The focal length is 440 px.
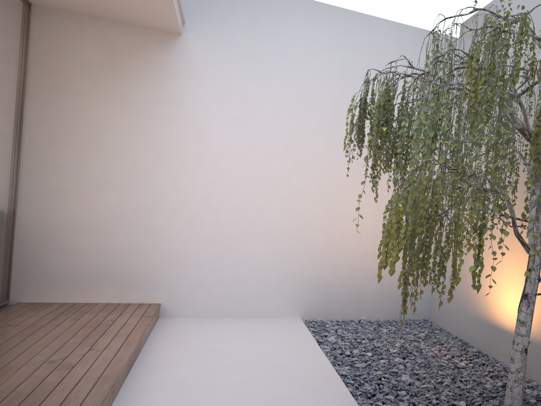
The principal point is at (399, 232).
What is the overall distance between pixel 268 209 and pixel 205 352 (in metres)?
1.58

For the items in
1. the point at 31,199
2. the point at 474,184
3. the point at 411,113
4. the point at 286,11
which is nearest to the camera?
the point at 474,184

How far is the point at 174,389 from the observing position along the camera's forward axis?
2.64 m

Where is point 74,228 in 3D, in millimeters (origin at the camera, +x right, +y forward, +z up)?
(-2782, 3845, 38)

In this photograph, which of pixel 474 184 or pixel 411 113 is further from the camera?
pixel 411 113

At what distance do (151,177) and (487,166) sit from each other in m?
3.25

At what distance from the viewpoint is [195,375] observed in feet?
9.45

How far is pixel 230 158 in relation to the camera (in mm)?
4258

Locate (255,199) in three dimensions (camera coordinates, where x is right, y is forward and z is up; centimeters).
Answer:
(-138, 437, 33)

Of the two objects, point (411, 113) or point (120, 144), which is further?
point (120, 144)

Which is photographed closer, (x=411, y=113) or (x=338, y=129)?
(x=411, y=113)

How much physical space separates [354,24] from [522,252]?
292cm

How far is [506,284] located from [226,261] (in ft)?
8.69

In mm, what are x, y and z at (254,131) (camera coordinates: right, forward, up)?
(-1387, 4321, 989)

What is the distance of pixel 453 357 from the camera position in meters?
3.88

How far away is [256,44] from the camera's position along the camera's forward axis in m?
4.27

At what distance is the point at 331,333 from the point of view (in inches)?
167

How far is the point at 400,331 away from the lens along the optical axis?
2.12m

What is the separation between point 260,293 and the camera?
4.45 meters

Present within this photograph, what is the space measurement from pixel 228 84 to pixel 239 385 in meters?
2.83

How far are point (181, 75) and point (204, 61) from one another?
9.6 inches

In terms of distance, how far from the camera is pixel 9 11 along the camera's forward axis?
330 cm

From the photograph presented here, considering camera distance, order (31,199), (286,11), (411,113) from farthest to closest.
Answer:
1. (286,11)
2. (31,199)
3. (411,113)
